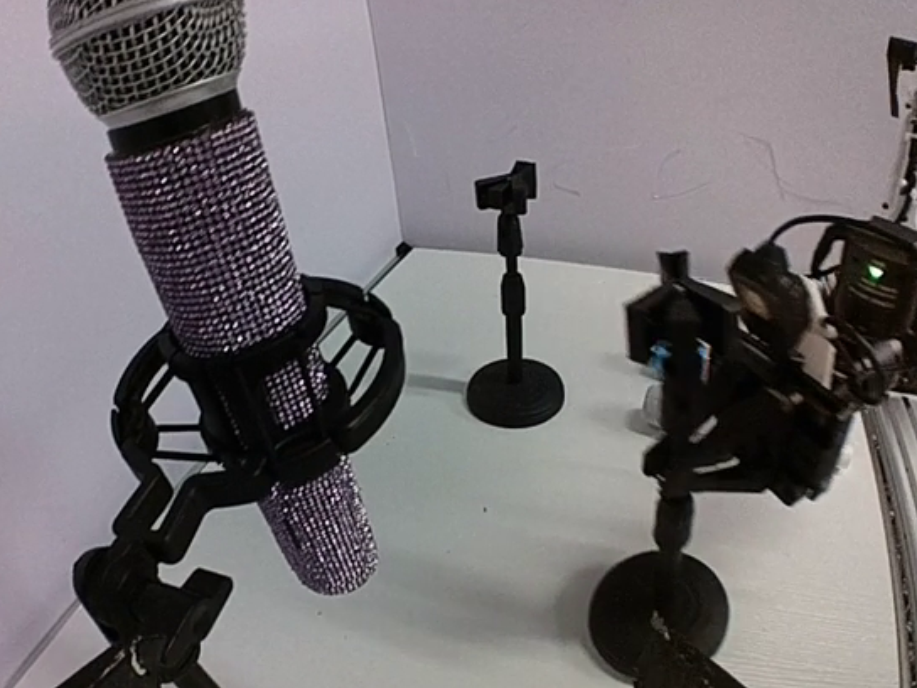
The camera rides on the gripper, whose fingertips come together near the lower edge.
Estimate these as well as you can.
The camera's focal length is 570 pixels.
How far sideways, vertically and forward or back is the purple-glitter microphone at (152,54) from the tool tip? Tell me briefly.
Looks like 0.053 m left, 0.107 m up and 0.060 m forward.

